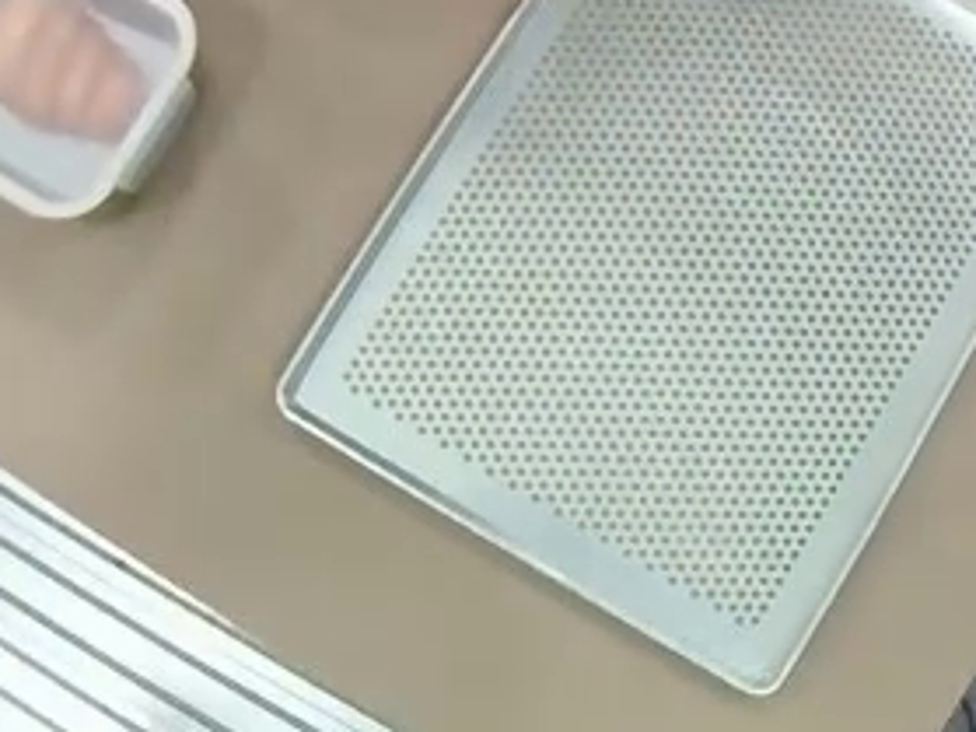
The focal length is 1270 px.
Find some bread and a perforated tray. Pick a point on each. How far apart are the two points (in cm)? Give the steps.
Bread: at (33, 50), depth: about 61.1 cm
Perforated tray: at (655, 323), depth: about 66.7 cm
Difference across the image: about 36.7 cm
Depth difference = 66.7 - 61.1 = 5.6 cm
Straight-line distance = sqrt(difference across the image^2 + depth difference^2) = sqrt(36.7^2 + 5.6^2) = 37.1 cm
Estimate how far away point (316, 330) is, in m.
0.646
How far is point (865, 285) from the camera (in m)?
0.673
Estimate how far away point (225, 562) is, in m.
0.653
